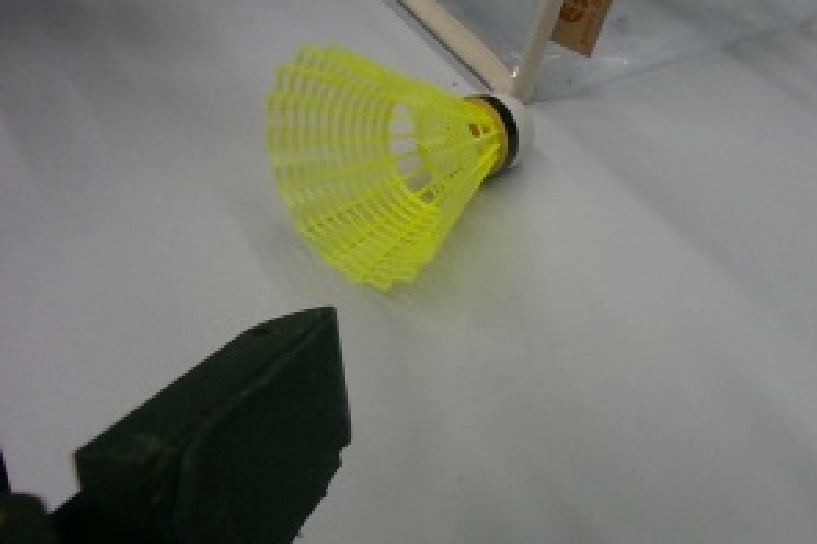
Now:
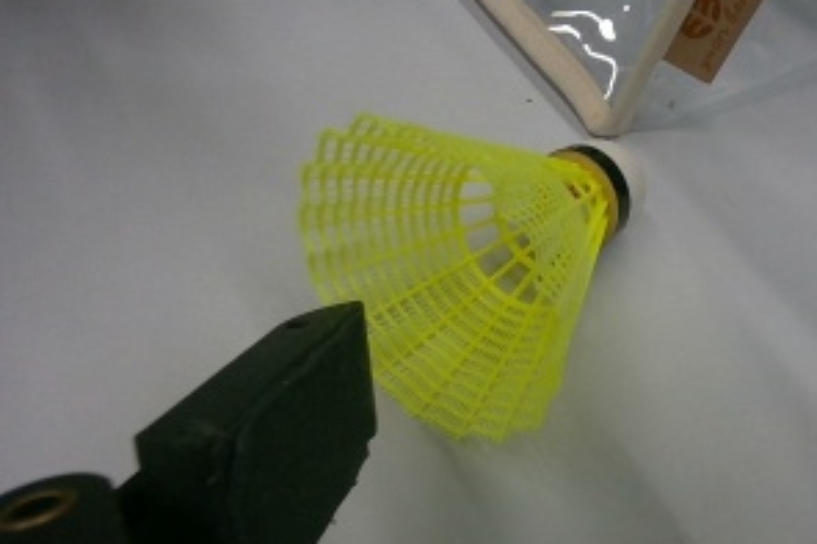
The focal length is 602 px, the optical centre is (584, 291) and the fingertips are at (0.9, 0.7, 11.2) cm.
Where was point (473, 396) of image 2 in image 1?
[398, 265]
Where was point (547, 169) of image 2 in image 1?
[455, 111]
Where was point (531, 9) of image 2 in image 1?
[453, 16]
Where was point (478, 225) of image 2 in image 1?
[406, 155]
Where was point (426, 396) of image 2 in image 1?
[365, 270]
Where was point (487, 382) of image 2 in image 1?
[409, 255]
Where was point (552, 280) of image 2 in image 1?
[457, 192]
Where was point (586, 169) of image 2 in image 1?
[488, 114]
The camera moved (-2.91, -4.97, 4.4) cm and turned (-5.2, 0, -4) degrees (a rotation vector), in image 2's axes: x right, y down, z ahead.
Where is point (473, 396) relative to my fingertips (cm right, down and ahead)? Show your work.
Same point in image 1: (398, 265)
Lens distortion: small
Without the rotation = (398, 265) rotated by (5.2, 0, 4) degrees = (401, 197)
Shift in y = 197 - 396 = -199 px
Pixels from centre = 197 - 291 = -94 px
Depth = (focal length × move down - pixels from centre × move ahead) / shift = (602 × (-4.97) - (-94) × 4.4) / (-199) = (-2991.94 - (-413.6)) / (-199) = -2578.34 / (-199) = 13.0 cm
Right of the camera = (x - centre x) × depth / focal length = (473 - 584) × 13.0 / 602 = -2.4 cm
Down from the camera = (y - centre y) × depth / focal length = (396 - 291) × 13.0 / 602 = 2.3 cm
Offset = (right, down, depth) - fingertips = (-2.4, 2.3, 13.0) - (0.9, 0.7, 11.2) = (-3.3, 1.6, 1.8) cm
Between the fingers? no
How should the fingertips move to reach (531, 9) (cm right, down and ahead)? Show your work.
Same point in image 1: (453, 16)
Lens distortion: small
Without the rotation = (453, 16) rotated by (5.2, 0, 4) degrees = (469, -62)
Shift in y = -62 - 9 = -71 px
Pixels from centre = -62 - 291 = -353 px
Depth = (focal length × move down - pixels from centre × move ahead) / shift = (602 × (-4.97) - (-353) × 4.4) / (-71) = (-2991.94 - (-1553.2)) / (-71) = -1438.74 / (-71) = 20.3 cm
Right of the camera = (x - centre x) × depth / focal length = (531 - 584) × 20.3 / 602 = -1.8 cm
Down from the camera = (y - centre y) × depth / focal length = (9 - 291) × 20.3 / 602 = -9.5 cm
Offset = (right, down, depth) - fingertips = (-1.8, -9.5, 20.3) - (0.9, 0.7, 11.2) = (-2.7, -10.2, 9.1) cm
Between the fingers? no
